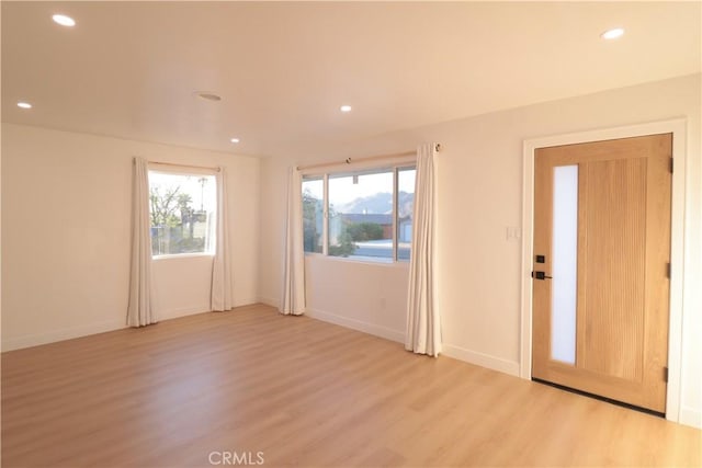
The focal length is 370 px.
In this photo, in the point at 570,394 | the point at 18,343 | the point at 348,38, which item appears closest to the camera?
the point at 348,38

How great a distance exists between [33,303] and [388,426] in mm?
4295

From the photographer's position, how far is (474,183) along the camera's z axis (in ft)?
12.3

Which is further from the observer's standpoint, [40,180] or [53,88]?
[40,180]

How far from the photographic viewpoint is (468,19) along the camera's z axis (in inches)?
76.2

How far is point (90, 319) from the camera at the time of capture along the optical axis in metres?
4.67

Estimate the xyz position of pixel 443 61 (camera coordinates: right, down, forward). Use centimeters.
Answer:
(61, -114, 246)

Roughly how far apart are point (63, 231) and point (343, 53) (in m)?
4.17

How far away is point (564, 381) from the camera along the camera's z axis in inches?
127

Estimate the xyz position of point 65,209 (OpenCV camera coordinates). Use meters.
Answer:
(-3.43, -0.29, 4.45)

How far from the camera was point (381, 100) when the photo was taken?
325cm

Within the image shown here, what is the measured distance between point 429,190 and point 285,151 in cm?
273

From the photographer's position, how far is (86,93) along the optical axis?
310 cm

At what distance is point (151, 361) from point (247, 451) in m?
2.02

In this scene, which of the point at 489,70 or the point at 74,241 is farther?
the point at 74,241

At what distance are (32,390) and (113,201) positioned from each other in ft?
8.10

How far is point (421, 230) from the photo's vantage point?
4.02 meters

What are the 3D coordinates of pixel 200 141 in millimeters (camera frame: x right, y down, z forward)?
(-2061, -1259, 5062)

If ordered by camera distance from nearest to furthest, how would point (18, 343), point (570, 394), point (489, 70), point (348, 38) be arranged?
point (348, 38), point (489, 70), point (570, 394), point (18, 343)

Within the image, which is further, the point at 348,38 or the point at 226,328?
the point at 226,328

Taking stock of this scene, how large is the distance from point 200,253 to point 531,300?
4691 millimetres

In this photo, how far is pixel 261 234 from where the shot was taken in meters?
6.39

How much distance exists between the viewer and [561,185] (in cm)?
322
